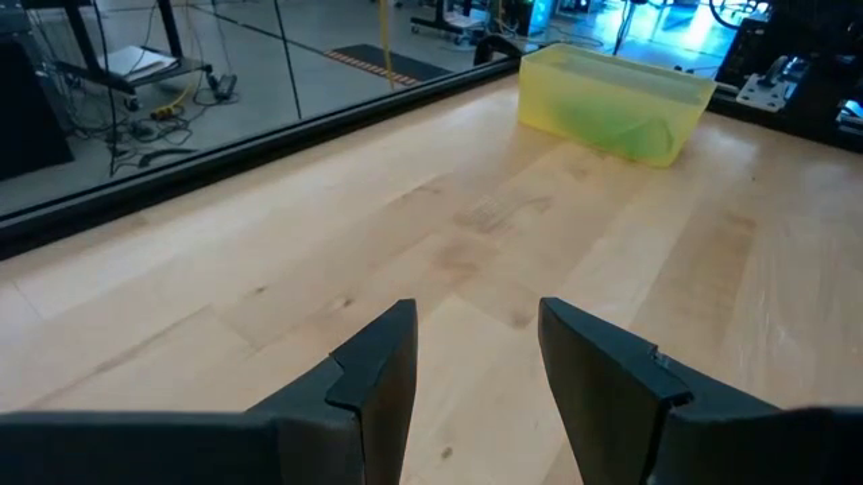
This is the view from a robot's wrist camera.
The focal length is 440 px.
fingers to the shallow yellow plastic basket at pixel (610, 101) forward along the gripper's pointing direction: 0.351 metres
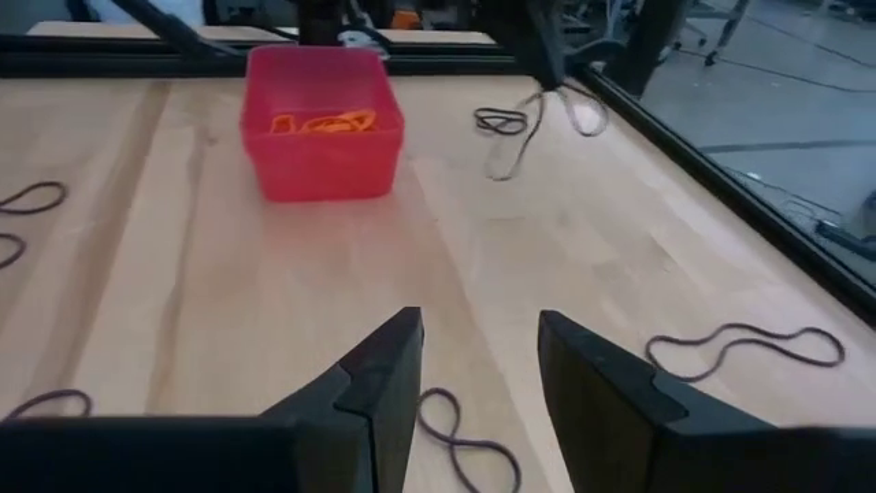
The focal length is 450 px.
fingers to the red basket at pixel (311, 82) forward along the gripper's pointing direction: 0.404 metres
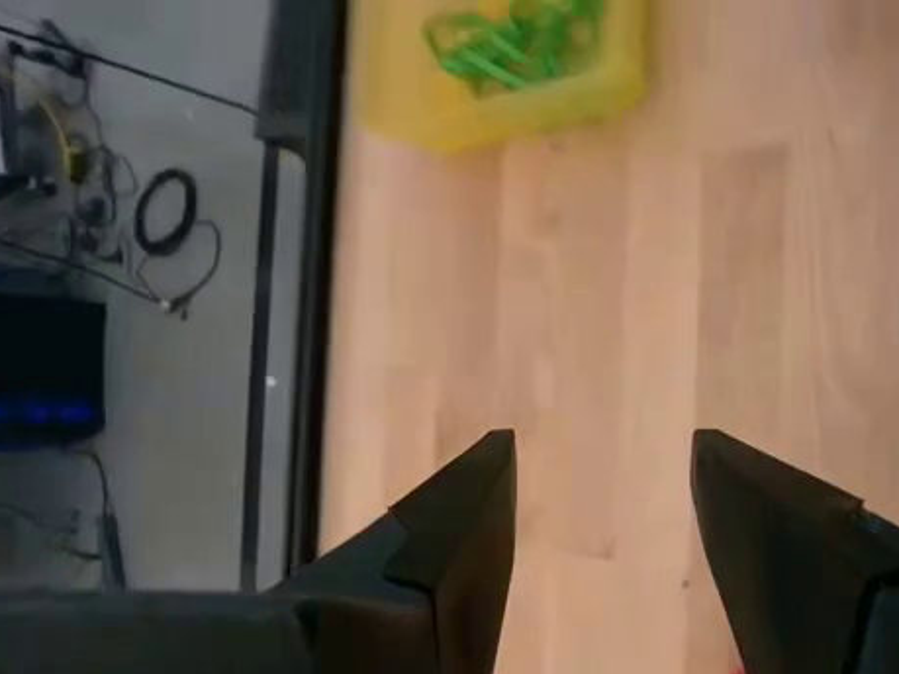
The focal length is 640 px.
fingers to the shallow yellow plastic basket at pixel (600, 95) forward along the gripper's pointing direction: 0.313 metres
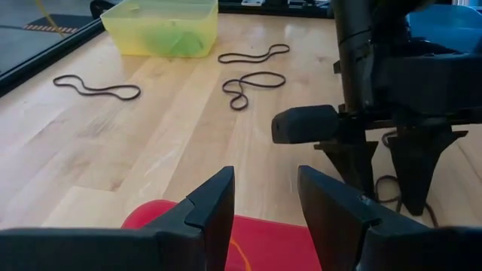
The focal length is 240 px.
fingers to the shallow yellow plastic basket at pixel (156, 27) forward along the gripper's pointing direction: 0.343 metres
